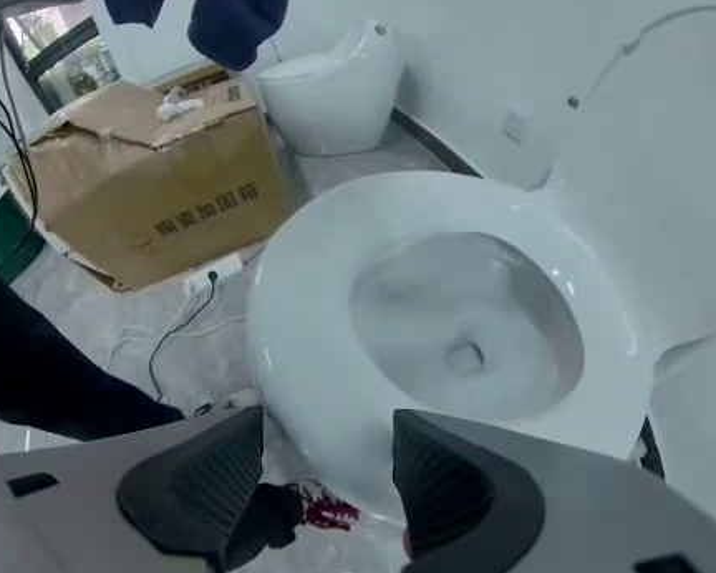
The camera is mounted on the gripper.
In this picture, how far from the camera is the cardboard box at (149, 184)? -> Roughly 511 mm.
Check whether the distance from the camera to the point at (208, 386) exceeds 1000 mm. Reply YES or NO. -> NO.
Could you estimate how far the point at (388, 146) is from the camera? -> It's 1201 mm away.
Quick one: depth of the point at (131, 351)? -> 612 mm.
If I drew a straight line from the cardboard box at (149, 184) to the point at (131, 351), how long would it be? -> 541 mm
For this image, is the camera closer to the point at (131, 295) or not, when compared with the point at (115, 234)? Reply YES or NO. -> NO.
